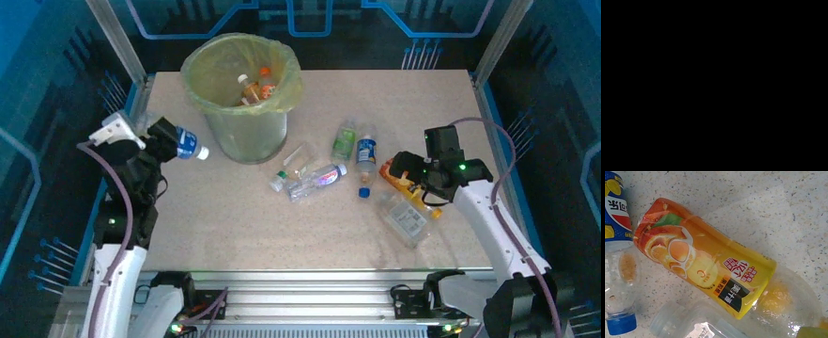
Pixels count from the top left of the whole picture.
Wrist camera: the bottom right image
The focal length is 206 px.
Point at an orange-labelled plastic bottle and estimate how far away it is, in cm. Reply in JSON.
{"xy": [705, 271], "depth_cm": 17.3}
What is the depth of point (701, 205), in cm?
23.5
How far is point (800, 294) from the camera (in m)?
0.16
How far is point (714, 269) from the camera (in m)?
0.17
